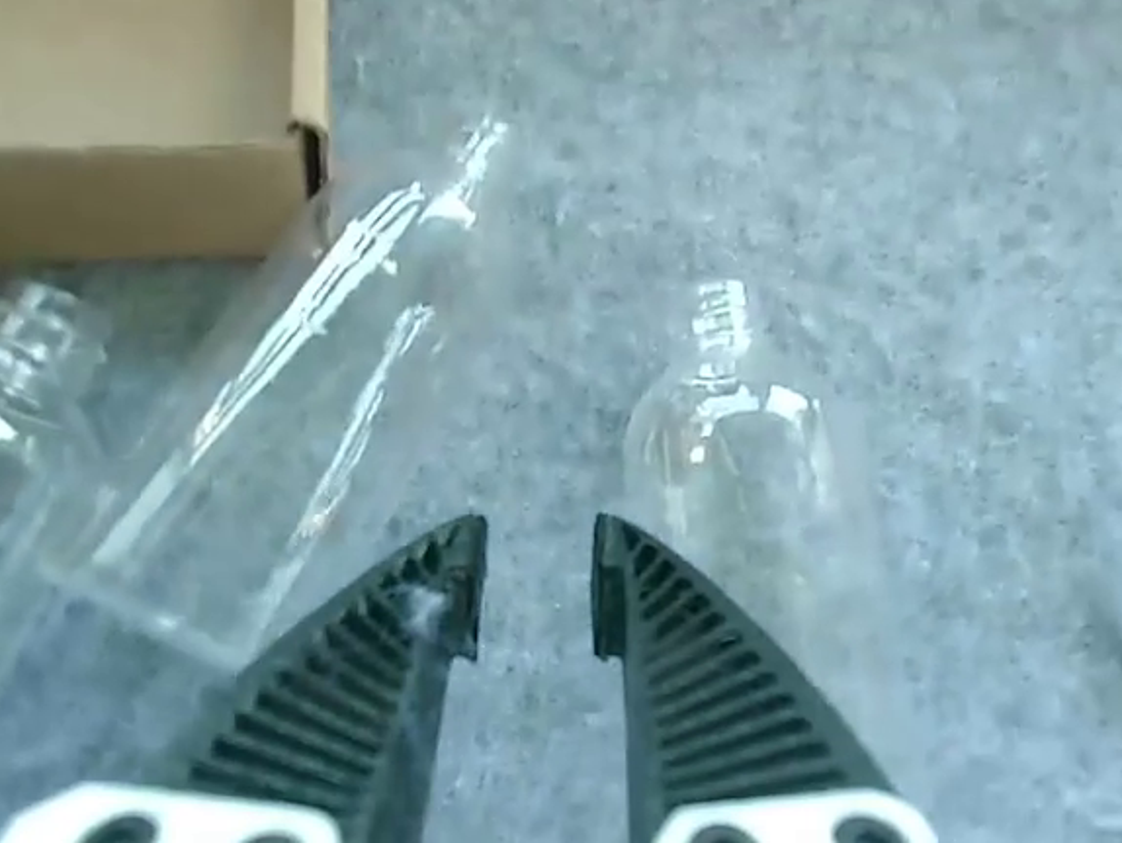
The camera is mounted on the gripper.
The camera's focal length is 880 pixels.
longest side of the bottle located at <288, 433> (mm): 127
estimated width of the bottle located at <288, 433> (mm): 49
